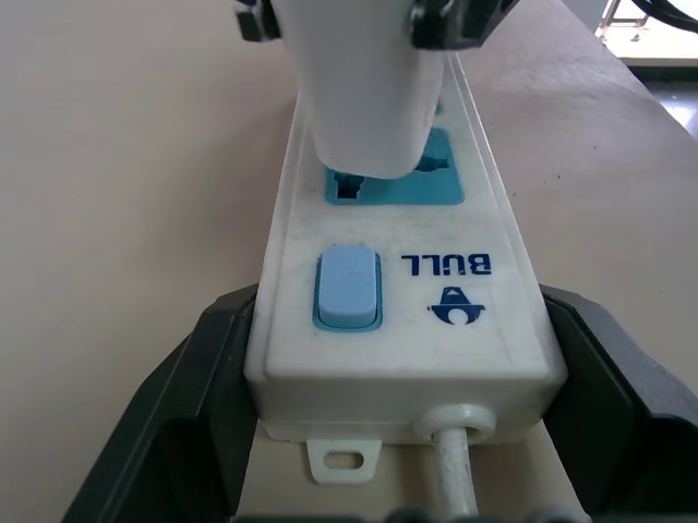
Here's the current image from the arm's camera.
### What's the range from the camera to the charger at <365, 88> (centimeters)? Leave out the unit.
7.4

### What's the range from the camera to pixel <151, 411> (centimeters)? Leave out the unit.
6.2

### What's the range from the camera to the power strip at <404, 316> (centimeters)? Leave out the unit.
8.3

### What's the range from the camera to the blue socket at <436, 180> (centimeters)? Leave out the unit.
11.1

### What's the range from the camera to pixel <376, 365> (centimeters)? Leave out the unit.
7.6

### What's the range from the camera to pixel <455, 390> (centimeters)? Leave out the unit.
7.7

